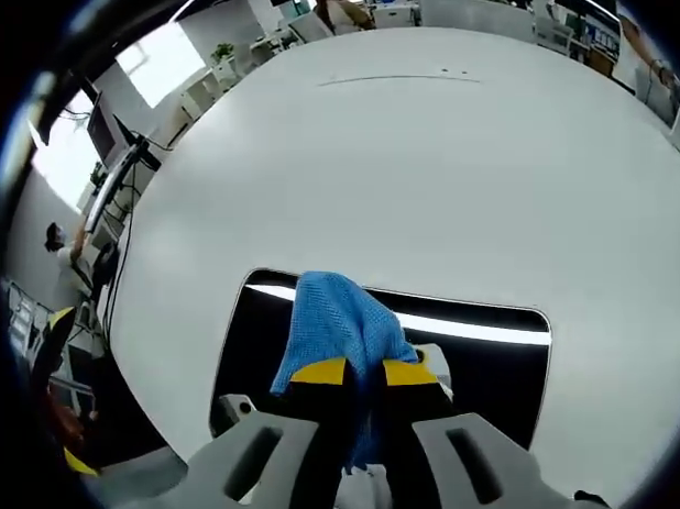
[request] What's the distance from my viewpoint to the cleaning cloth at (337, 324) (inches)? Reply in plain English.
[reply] Relative to the camera, the cleaning cloth at (337, 324) sits at a depth of 4.5 inches.
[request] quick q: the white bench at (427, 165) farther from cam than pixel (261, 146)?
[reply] nope
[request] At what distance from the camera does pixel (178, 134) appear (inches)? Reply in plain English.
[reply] In this image, the depth of pixel (178, 134) is roughly 138.1 inches.
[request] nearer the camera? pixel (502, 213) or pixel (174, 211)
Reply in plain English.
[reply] Of pixel (502, 213) and pixel (174, 211), the lower depth value goes to pixel (502, 213).
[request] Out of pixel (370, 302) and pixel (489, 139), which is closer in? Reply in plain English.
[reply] Of pixel (370, 302) and pixel (489, 139), the lower depth value goes to pixel (370, 302).
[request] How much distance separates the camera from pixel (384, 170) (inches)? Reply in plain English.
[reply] In this image, the depth of pixel (384, 170) is roughly 7.8 inches.
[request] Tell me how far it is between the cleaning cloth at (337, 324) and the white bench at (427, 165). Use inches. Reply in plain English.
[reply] Straight-line distance, the cleaning cloth at (337, 324) to the white bench at (427, 165): 6.3 inches.
